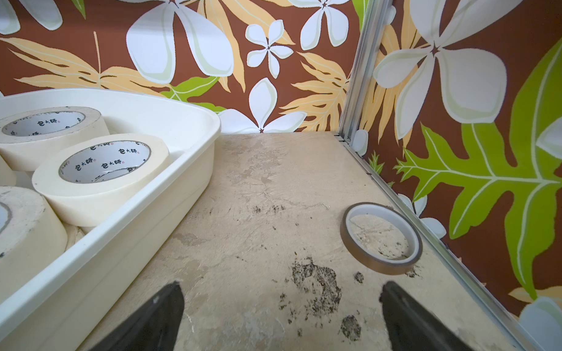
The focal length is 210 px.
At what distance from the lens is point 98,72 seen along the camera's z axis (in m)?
0.38

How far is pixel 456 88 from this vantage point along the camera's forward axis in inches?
11.58

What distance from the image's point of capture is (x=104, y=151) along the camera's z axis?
243 mm

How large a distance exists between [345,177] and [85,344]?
35.2cm

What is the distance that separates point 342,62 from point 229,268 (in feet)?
1.51

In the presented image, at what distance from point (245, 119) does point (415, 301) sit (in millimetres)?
465

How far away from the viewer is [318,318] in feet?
0.61

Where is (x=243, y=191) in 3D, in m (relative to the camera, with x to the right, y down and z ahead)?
(-0.057, 0.023, 0.310)

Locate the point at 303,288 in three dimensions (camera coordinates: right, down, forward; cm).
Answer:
(2.3, 10.6, 20.6)

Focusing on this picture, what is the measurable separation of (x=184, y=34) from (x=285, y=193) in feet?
1.09

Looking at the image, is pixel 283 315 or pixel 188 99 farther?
pixel 188 99

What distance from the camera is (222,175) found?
1.112 feet

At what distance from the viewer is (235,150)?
0.40 meters

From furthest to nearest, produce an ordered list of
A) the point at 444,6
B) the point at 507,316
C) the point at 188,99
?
the point at 188,99, the point at 444,6, the point at 507,316

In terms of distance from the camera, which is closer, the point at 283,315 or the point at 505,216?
the point at 283,315

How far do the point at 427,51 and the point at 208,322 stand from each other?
0.45m

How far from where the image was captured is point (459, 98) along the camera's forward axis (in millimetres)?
291

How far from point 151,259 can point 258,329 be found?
0.13 metres

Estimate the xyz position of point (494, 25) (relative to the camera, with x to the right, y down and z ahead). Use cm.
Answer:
(25.4, -16.6, 24.9)

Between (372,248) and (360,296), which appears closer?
(360,296)

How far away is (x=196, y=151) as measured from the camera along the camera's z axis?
0.708 ft

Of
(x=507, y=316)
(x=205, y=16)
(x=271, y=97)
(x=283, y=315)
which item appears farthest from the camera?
(x=271, y=97)

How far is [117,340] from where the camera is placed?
6.3 centimetres
